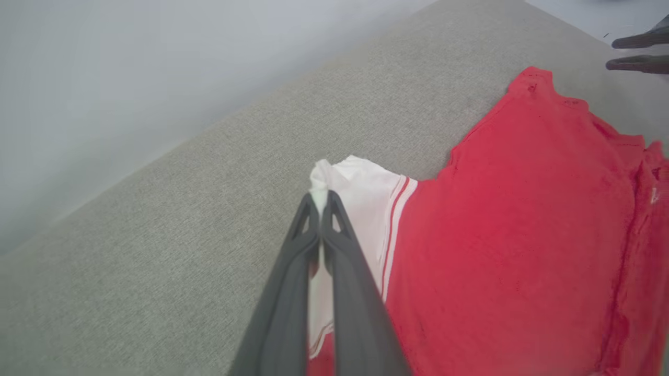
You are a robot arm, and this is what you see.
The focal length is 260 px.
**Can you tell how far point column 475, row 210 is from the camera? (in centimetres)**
25 centimetres.

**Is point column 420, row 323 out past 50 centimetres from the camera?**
No.

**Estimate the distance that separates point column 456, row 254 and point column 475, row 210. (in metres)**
0.05 metres.

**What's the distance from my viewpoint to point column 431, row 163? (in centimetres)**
27 centimetres.

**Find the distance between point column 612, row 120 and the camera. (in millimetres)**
329 millimetres.

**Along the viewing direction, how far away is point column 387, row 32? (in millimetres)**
422 millimetres.

